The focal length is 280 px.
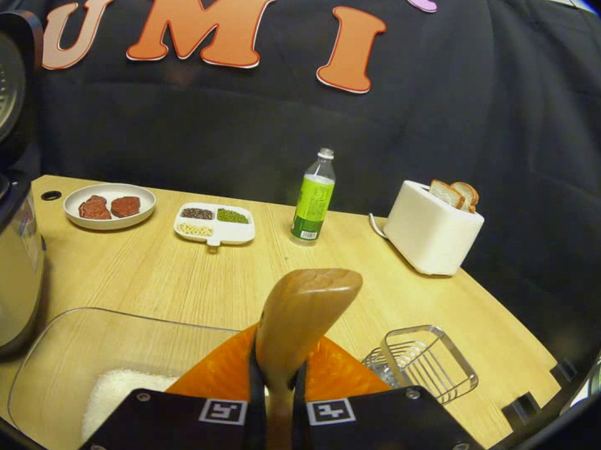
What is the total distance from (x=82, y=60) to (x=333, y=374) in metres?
0.92

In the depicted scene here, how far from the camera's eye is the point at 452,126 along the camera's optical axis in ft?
2.55

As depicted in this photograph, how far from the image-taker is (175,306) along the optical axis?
316mm

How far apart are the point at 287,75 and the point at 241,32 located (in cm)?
18.8

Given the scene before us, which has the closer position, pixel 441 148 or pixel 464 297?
pixel 464 297

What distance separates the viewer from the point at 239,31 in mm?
504

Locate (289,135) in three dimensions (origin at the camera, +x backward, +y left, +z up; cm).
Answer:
(-70.7, 2.7, 27.9)

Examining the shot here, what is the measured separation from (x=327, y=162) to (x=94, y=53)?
0.73 m

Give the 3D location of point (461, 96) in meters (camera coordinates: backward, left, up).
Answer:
(-0.725, -0.586, 0.494)

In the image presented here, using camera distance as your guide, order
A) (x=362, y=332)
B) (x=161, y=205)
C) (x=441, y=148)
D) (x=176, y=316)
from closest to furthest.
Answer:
(x=176, y=316), (x=362, y=332), (x=161, y=205), (x=441, y=148)

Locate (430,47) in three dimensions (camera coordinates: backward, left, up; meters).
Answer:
(-0.618, -0.447, 0.639)

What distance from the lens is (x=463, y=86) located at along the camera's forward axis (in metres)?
0.70

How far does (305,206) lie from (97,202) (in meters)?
0.47

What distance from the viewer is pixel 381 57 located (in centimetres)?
62.1

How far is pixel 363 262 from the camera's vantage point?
0.54 m

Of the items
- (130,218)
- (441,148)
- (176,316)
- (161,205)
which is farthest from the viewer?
(441,148)

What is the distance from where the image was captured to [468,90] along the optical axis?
0.71m

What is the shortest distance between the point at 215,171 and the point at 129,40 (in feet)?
1.69

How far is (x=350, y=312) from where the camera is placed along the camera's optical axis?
0.39 m

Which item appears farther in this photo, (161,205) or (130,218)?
(161,205)

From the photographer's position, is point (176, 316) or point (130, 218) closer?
point (176, 316)

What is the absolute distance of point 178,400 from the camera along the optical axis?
0.06m

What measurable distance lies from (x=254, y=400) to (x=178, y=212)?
534 millimetres
